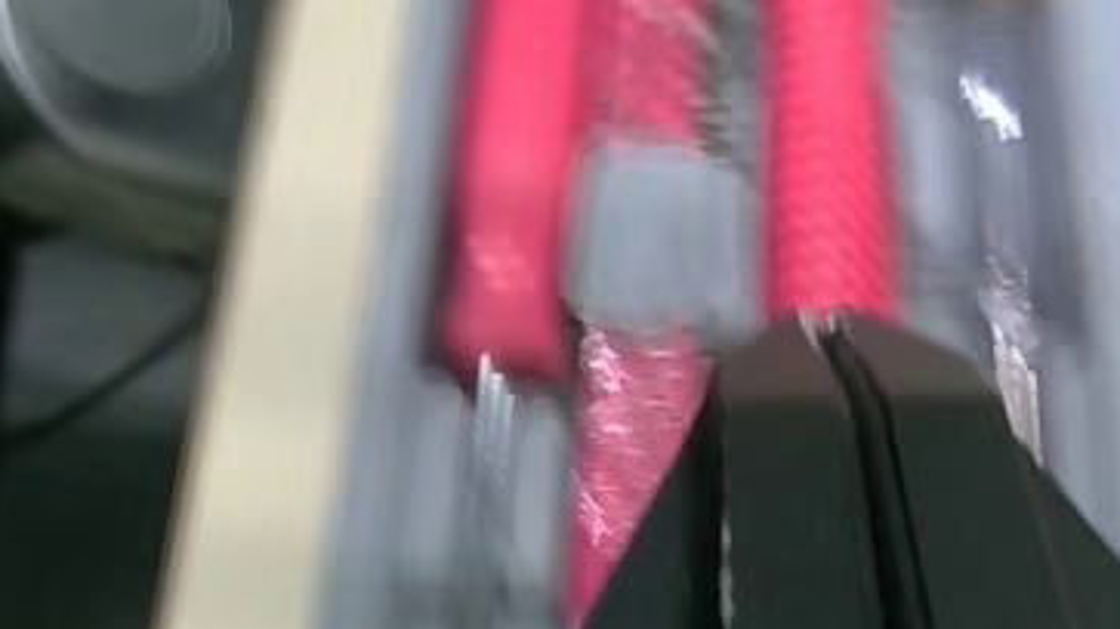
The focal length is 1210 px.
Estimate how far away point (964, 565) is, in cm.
6.4
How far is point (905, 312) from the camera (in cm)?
20.4
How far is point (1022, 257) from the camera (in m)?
0.21
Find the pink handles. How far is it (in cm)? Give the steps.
Position in the image: (825, 171)
Edges: (768, 111), (888, 107)
Size in the image = sqrt((888 - 768)^2 + (111 - 107)^2) = 120 px
Physical size ≈ 2.2 cm
Distance from the camera = focal length * physical size / size in the image = 1210 * 2.2 / 120 = 22.2 cm
